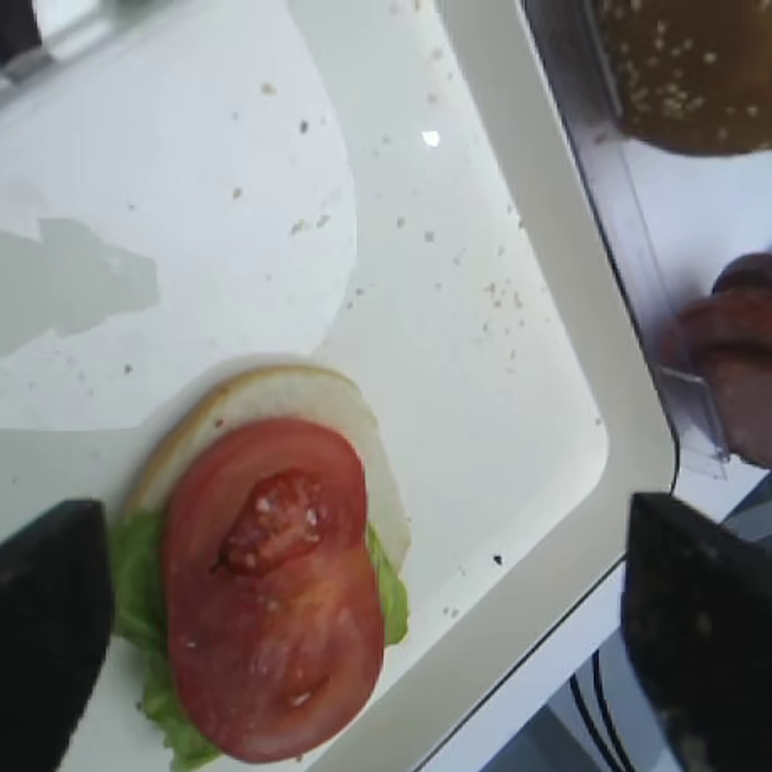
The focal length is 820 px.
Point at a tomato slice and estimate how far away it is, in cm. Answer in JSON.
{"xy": [269, 579], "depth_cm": 21.7}
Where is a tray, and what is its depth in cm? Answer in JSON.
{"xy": [211, 194], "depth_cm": 21.6}
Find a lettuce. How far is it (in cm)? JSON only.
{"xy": [135, 539], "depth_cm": 20.8}
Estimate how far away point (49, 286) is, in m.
0.201
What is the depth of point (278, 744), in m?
0.222
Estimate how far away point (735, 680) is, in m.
0.090
